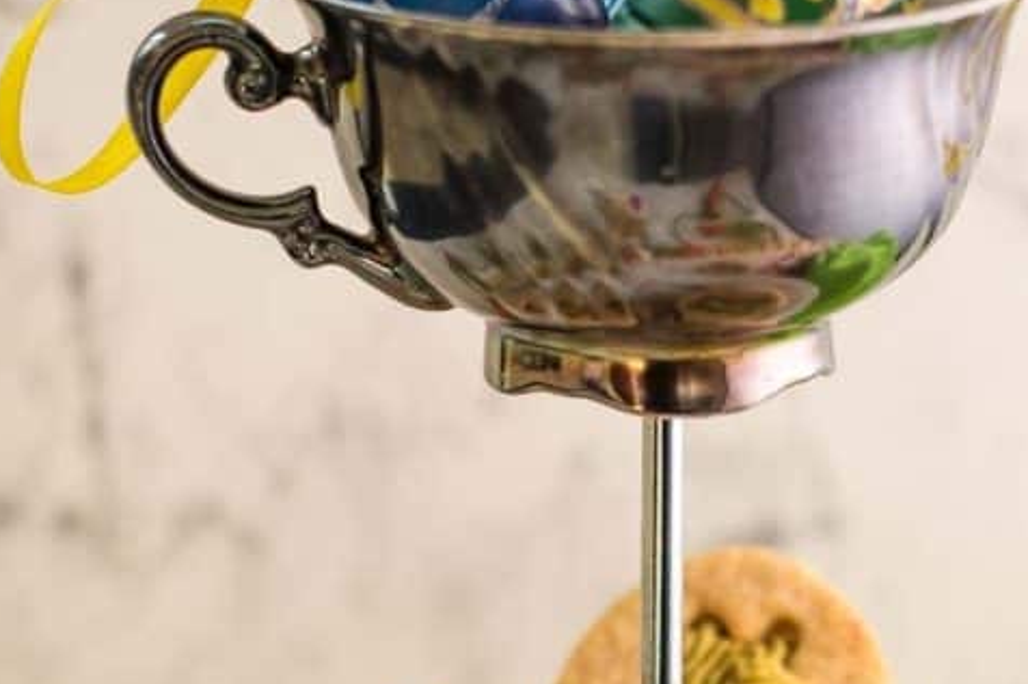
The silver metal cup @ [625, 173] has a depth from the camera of 642 mm.
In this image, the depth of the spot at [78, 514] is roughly 985 mm.
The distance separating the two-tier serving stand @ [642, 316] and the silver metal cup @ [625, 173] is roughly 27 mm.
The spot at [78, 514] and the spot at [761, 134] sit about 369 mm from each other.
